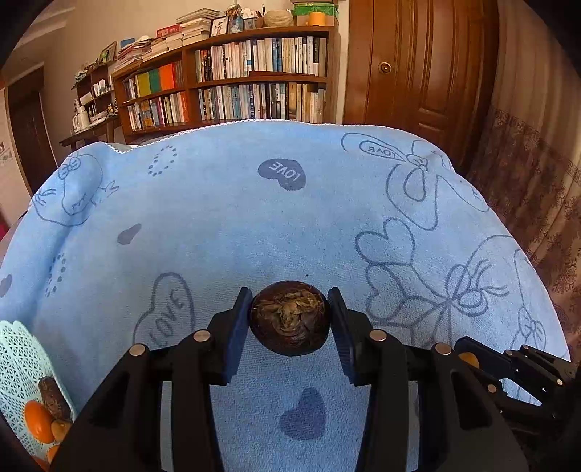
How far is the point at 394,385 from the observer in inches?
2.05

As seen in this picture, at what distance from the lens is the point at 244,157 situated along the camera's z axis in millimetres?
323

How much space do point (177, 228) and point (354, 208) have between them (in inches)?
7.81

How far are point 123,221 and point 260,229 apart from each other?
180 mm

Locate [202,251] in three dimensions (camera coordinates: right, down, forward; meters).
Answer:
(-0.081, 0.013, 0.200)

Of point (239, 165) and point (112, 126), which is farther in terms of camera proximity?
point (112, 126)

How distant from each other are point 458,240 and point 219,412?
300mm

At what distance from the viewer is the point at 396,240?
21.5 cm

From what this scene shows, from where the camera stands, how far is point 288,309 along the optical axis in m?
0.10

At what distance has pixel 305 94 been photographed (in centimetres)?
92.8

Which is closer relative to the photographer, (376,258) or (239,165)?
(376,258)

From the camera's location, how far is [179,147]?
33.6 centimetres

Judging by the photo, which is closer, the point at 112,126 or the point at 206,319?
the point at 206,319

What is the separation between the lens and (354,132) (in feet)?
1.27

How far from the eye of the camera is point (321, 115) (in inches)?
38.62

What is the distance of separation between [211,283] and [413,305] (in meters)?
0.17

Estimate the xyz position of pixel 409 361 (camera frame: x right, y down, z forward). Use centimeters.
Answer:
(4.6, 4.7, 6.6)

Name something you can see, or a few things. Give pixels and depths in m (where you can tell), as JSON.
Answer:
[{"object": "dark brown round fruit", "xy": [289, 320], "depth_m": 0.099}, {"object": "bookshelf", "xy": [236, 91], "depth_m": 1.021}, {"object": "pale mesh basket", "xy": [18, 363]}, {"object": "blue towel", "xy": [254, 218], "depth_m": 0.234}, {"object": "wooden door", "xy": [418, 62]}]
